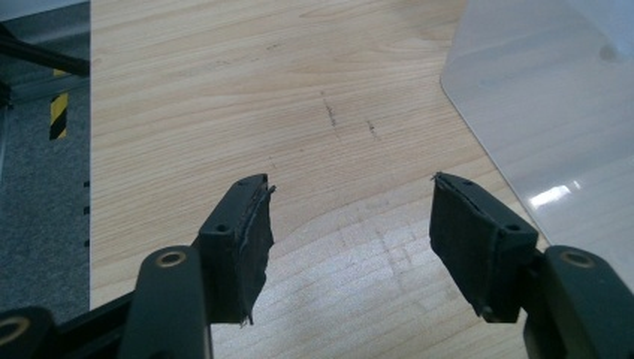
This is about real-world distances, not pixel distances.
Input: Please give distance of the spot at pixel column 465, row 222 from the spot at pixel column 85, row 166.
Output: 107.2 cm.
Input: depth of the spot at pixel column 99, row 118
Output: 21.5 cm.
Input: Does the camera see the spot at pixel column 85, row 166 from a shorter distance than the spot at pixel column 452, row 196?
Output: No.
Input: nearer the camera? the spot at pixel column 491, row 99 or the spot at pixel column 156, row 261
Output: The spot at pixel column 156, row 261.
